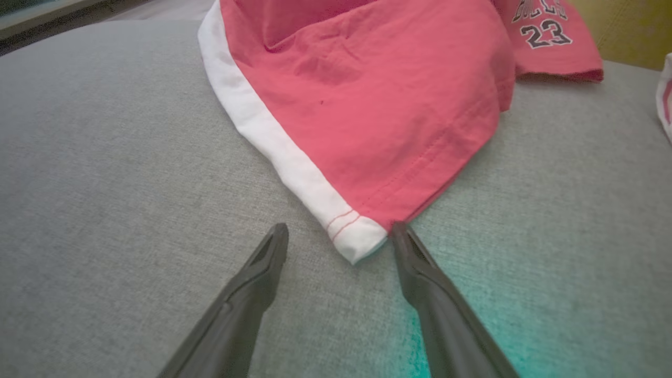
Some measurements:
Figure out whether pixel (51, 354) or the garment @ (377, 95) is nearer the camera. Pixel (51, 354)
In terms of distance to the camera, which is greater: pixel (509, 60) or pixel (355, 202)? Pixel (509, 60)
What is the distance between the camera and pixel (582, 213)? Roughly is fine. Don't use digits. Eleven centimetres
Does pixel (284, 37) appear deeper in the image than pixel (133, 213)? Yep
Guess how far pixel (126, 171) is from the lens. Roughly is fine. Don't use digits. Fourteen centimetres
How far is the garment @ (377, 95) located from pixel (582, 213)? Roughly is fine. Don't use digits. Twelve centimetres
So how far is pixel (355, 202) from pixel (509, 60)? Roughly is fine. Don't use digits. Twelve centimetres
